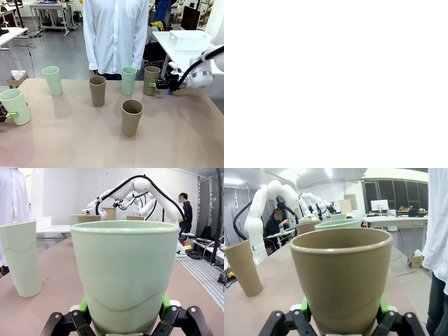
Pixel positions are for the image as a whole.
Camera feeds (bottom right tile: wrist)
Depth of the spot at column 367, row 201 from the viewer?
Maybe 561.8 cm.

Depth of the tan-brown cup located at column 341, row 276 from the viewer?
Maybe 6.2 cm.

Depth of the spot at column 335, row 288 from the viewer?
Maybe 6.6 cm.

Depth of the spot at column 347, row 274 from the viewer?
Maybe 6.2 cm.

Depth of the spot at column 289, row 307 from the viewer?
Maybe 25.7 cm.

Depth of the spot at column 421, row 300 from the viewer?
Maybe 118.9 cm.

